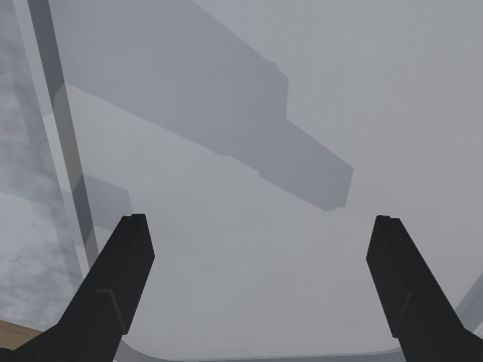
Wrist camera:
### how far is the tray seen at [308, 157] off the gripper centerline, left or right?
0.7 inches right

### What is the remaining forward travel for the fingers to reach the tray seen at [308, 157]?
0.6 inches

### Euclidean distance, fingertips → the surface at [230, 311]?
2.7 inches

### In which lateral direction, left or right, does the surface at [11, 62] sit relative to the gripper?
Left

### Compute the depth of the surface at [11, 62] in camera coordinates.
3.9 inches

